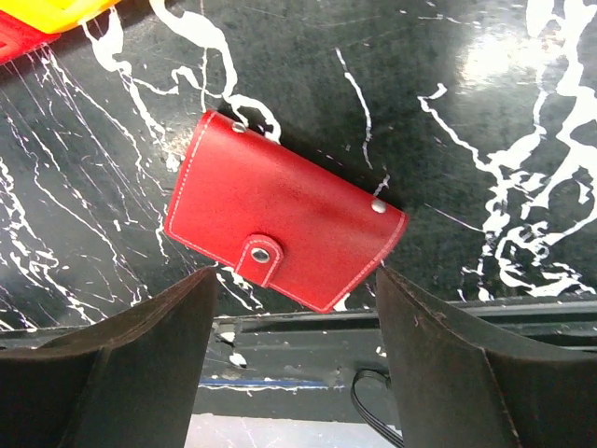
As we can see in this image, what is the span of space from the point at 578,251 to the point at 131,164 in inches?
9.22

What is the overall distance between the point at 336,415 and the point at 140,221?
230mm

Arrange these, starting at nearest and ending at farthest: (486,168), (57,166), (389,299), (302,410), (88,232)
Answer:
1. (389,299)
2. (486,168)
3. (57,166)
4. (88,232)
5. (302,410)

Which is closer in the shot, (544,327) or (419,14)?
(419,14)

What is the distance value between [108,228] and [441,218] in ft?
0.665

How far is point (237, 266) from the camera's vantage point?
19.8 centimetres

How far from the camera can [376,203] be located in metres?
0.169

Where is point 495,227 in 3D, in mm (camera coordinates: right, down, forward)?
(96, 0, 177)

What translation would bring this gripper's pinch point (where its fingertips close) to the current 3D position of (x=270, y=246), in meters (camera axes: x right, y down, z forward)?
(-0.013, -0.010, 0.034)

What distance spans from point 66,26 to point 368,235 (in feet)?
0.477

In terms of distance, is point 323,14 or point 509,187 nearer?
point 323,14

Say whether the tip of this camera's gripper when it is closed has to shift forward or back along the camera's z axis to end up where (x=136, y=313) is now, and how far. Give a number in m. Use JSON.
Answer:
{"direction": "back", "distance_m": 0.054}

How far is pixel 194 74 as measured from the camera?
0.164 meters

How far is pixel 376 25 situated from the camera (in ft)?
0.452

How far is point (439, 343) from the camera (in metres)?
0.082

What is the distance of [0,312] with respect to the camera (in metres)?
0.337

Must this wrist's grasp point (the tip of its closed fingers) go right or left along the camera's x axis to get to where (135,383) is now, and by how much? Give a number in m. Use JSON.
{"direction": "left", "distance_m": 0.033}

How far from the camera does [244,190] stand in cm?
17.1

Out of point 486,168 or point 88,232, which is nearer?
point 486,168

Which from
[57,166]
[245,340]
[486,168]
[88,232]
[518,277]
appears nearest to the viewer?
[486,168]

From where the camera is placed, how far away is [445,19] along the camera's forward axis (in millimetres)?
132

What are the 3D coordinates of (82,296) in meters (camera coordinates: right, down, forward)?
(-0.174, 0.055, 0.292)

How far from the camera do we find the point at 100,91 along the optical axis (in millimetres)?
180

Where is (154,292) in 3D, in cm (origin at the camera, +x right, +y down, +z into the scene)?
(-10.6, 4.8, 26.7)

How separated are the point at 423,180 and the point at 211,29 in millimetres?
114

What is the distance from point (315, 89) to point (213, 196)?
6.9cm

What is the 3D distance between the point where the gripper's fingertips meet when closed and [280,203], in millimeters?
39
